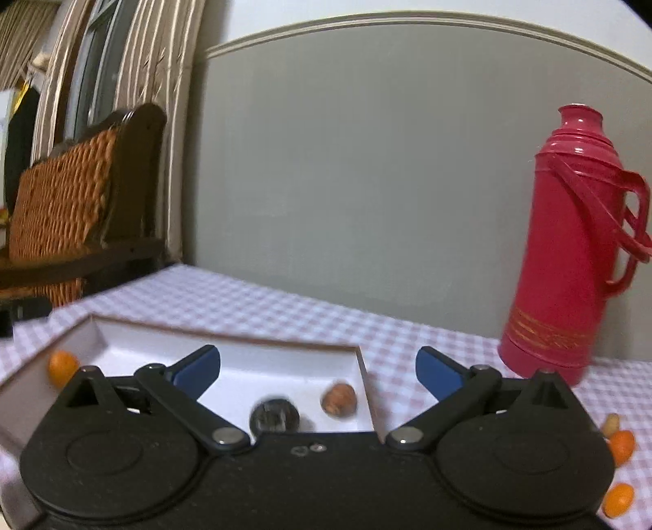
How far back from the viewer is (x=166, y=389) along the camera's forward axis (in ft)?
0.242

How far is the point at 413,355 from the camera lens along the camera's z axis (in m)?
0.374

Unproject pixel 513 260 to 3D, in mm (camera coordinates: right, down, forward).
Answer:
(312, -25, 419)

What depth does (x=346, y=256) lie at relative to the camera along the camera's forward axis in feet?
1.791

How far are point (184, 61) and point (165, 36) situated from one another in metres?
0.145

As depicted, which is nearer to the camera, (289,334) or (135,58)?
(289,334)

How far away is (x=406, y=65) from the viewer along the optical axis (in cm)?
41.6

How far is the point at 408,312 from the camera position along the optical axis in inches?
20.37

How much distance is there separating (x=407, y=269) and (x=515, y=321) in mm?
207

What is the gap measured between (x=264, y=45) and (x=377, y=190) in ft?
1.369

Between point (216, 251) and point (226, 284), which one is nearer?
point (226, 284)

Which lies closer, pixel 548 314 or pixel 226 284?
pixel 548 314

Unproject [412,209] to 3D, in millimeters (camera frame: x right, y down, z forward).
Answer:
(151, -109, 477)

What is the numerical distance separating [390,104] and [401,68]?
0.074 metres

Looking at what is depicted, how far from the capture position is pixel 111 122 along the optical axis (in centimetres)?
61.2

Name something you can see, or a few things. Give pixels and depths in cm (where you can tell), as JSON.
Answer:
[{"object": "tan fruit", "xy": [610, 424]}, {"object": "dark round fruit", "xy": [275, 416], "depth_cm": 21.9}, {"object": "tall red thermos", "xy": [571, 253], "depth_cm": 25.9}, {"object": "box", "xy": [245, 341], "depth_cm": 30.4}, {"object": "brown wrinkled fruit", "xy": [339, 400], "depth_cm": 25.0}]

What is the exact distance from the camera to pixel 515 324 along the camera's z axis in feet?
1.128

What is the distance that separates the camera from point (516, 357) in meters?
0.332
